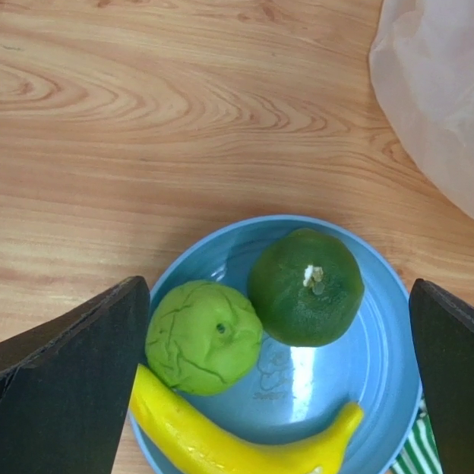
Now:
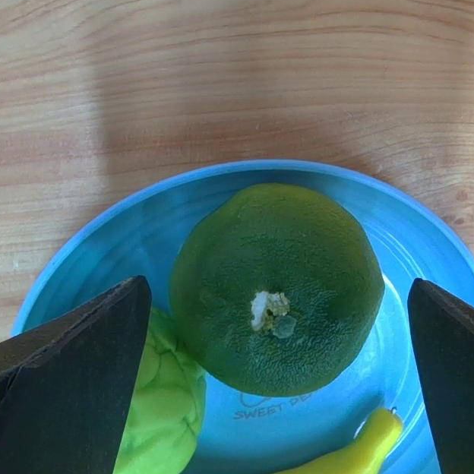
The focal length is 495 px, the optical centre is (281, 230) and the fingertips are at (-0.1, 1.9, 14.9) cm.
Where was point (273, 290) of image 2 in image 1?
[316, 265]
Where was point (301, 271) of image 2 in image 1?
[330, 260]
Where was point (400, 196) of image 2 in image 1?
[375, 252]
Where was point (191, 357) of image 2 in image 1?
[258, 312]
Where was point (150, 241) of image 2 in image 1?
[229, 261]
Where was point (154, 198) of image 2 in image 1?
[247, 228]
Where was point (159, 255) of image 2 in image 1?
[231, 272]
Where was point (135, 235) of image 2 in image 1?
[225, 253]
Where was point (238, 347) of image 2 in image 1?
[293, 295]
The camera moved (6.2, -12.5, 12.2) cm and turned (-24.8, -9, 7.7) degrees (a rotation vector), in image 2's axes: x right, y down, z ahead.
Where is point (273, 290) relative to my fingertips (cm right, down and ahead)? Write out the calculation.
Match in image 1: (316, 265)
Lens distortion: small
Corrected for the turn = (316, 265) rotated by (24.8, 9, -7.7) degrees = (391, 29)
Disparity in y = 29 - 290 = -261 px
Pixels from centre = 29 - 230 = -201 px
Depth = (focal length * move down - pixels from centre * move ahead) / disparity = (495 * (-12.5) - (-201) * 12.2) / (-261) = (-6187.5 - (-2452.2)) / (-261) = -3735.3 / (-261) = 14.3 cm
Right of the camera = (x - centre x) * depth / focal length = (273 - 281) * 14.3 / 495 = -0.2 cm
Down from the camera = (y - centre y) * depth / focal length = (290 - 230) * 14.3 / 495 = 1.7 cm
Offset = (right, down, depth) - fingertips = (-0.2, 1.7, 14.3) - (-0.1, 1.9, 14.9) = (-0.1, -0.2, -0.6) cm
Between the fingers? yes
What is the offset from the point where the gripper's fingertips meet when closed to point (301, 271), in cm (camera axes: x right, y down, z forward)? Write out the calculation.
Match in image 1: (330, 260)
Lens distortion: small
Corrected for the turn = (330, 260) rotated by (24.8, 9, -7.7) degrees = (407, 21)
Disparity in y = 21 - 271 = -250 px
Pixels from centre = 21 - 230 = -209 px
Depth = (focal length * move down - pixels from centre * move ahead) / disparity = (495 * (-12.5) - (-209) * 12.2) / (-250) = (-6187.5 - (-2549.8)) / (-250) = -3637.7 / (-250) = 14.6 cm
Right of the camera = (x - centre x) * depth / focal length = (301 - 281) * 14.6 / 495 = 0.6 cm
Down from the camera = (y - centre y) * depth / focal length = (271 - 230) * 14.6 / 495 = 1.2 cm
Offset = (right, down, depth) - fingertips = (0.6, 1.2, 14.6) - (-0.1, 1.9, 14.9) = (0.7, -0.7, -0.3) cm
Between the fingers? yes
